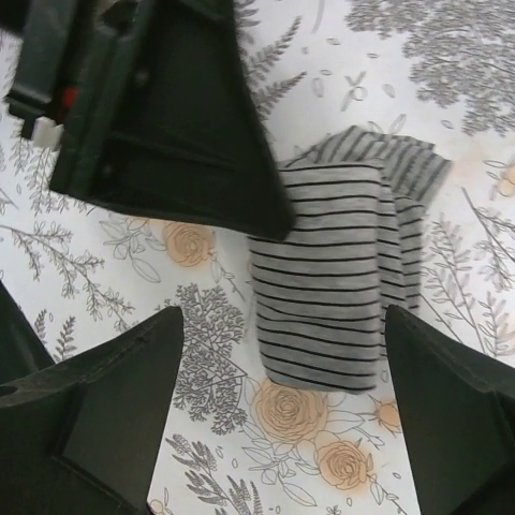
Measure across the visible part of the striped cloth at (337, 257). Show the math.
Real size ≈ 12.6 cm
Endpoints: (307, 389), (366, 130)
Apparent size = sqrt((366 - 307)^2 + (389 - 130)^2) = 266 px
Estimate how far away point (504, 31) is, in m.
0.20
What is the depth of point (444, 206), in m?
0.21
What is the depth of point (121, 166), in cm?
13.1
